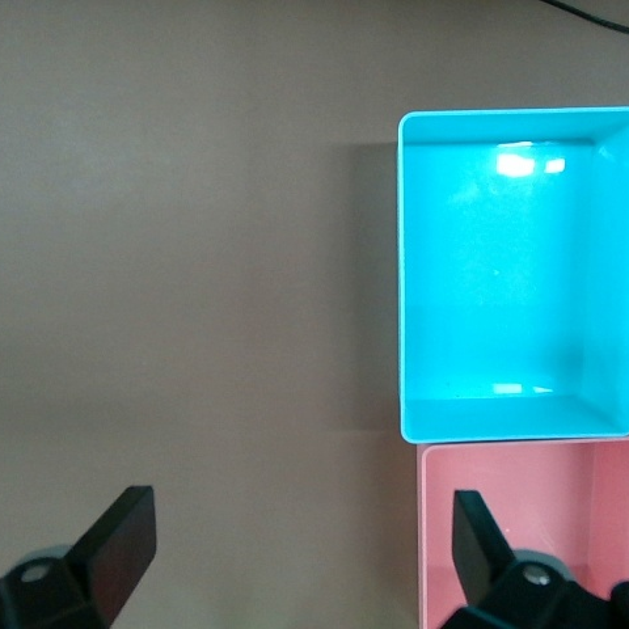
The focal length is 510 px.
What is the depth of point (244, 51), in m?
0.54
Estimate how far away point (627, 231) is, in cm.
51.1
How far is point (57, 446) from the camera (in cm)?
61.1
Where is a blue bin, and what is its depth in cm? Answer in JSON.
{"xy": [527, 203], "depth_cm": 56.8}
